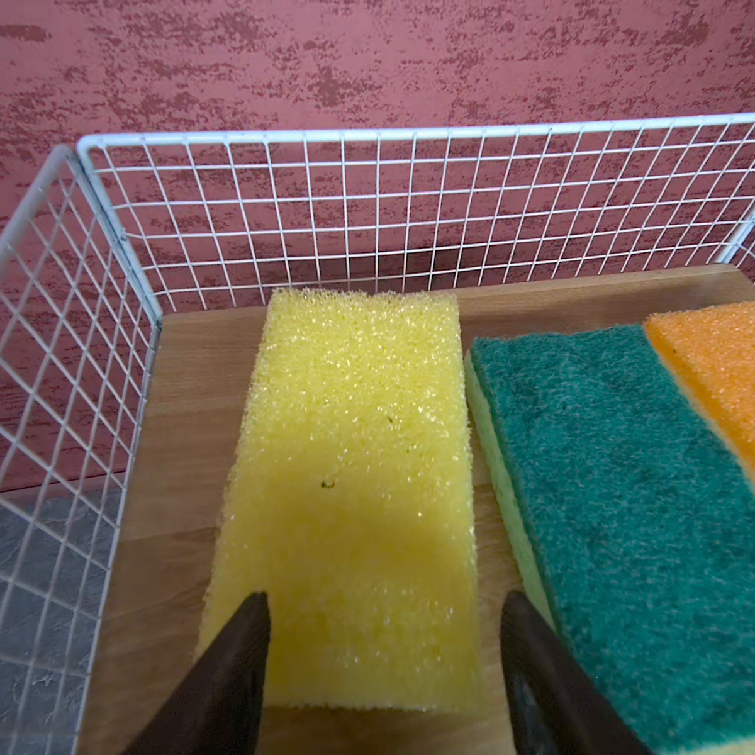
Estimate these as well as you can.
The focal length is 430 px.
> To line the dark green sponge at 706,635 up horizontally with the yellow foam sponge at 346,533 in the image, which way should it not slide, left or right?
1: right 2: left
1
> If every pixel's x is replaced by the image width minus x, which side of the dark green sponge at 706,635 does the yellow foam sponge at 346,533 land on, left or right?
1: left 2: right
2
